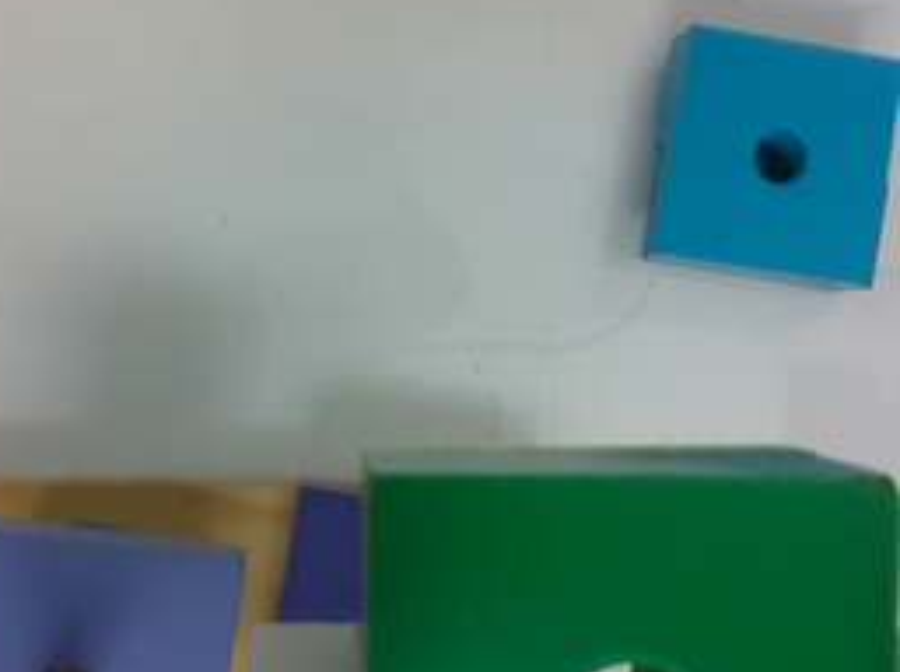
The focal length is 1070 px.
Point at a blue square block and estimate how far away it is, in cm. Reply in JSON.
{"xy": [772, 138], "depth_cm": 33.2}
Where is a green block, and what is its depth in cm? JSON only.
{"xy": [726, 572], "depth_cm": 10.6}
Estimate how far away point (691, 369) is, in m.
0.355
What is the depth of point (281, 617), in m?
0.317
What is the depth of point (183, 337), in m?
0.347
